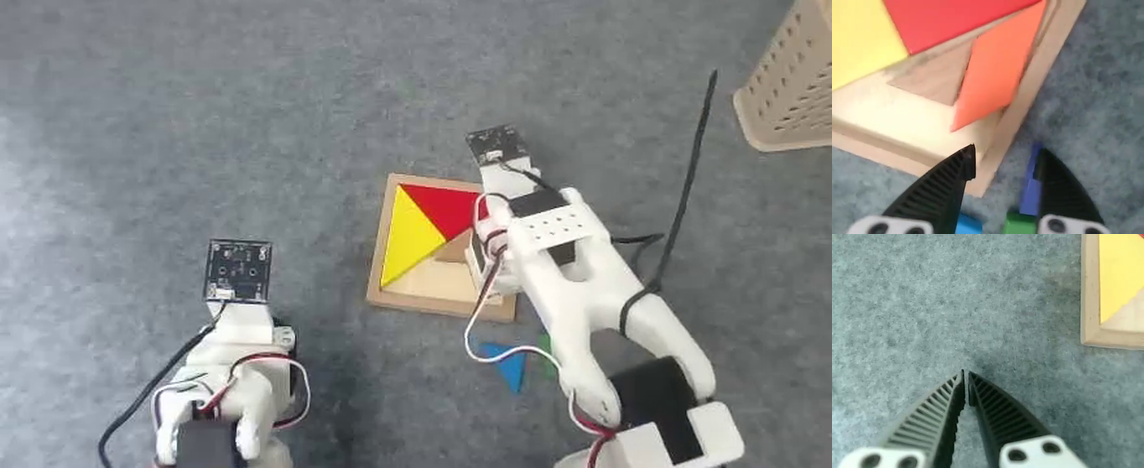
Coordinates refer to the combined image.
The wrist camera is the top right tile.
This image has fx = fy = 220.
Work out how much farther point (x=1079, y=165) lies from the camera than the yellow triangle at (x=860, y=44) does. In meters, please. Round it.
~0.03m
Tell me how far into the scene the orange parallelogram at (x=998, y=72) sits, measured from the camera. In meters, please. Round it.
~0.11m
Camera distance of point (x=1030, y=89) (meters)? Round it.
~0.11m
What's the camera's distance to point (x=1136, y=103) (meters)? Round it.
~0.11m
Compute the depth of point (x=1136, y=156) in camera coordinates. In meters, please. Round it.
~0.13m
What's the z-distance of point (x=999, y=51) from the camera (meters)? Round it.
~0.10m
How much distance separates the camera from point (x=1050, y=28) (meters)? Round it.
~0.10m
